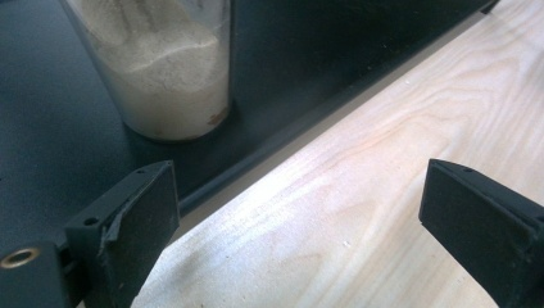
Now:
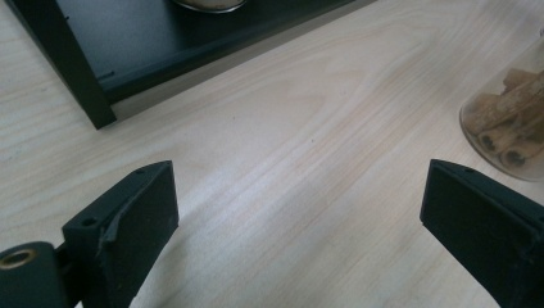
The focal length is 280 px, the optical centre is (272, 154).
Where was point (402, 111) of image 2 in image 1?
[424, 263]
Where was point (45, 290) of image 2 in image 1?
on the gripper
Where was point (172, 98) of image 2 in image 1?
hidden
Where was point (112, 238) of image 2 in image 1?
on the gripper
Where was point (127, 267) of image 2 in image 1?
on the gripper
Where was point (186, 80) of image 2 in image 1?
hidden
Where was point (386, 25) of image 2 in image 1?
[405, 119]
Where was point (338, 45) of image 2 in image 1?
[343, 161]
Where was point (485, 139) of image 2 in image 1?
out of view
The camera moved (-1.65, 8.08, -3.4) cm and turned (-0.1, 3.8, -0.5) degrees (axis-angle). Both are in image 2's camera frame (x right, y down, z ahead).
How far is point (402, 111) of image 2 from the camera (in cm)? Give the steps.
Same point in image 1: (424, 263)
Lens distortion: small
With the camera's turn undone = (424, 263) rotated by (0.1, -3.8, 0.5) degrees = (400, 260)
Shift in y = 260 - 111 = 149 px
Pixels from centre = 260 - 154 = 106 px
Depth = (focal length * move down - pixels from centre * move ahead) / shift = (280 * 8.08 - 106 * (-3.4)) / 149 = (2262.4 - (-360.4)) / 149 = 2622.8 / 149 = 17.6 cm
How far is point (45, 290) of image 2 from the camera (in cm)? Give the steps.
Same point in image 1: it moves with the camera, so can't triangulate
Estimated depth ~ 4.7 cm
